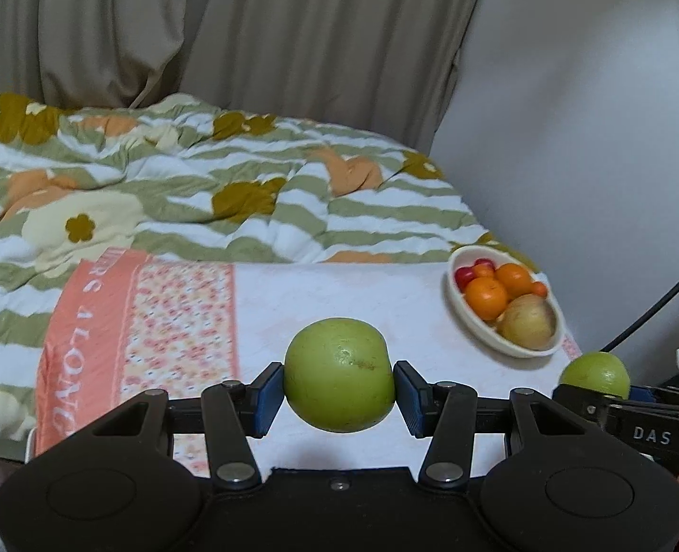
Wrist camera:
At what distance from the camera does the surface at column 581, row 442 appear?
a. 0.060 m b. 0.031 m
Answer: a.
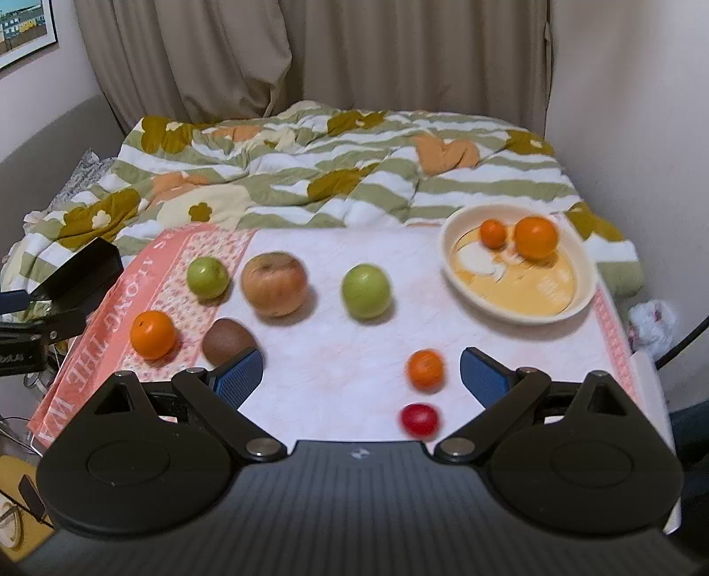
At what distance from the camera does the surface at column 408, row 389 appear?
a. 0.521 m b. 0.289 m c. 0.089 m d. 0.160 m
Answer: b.
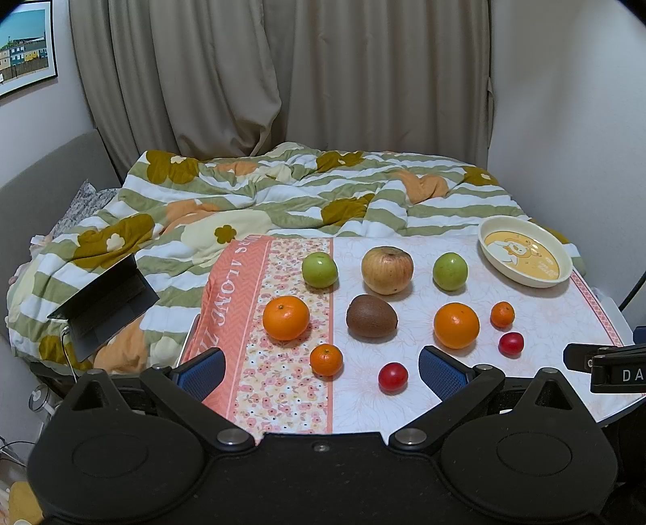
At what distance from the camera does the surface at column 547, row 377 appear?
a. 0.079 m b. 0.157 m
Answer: a.
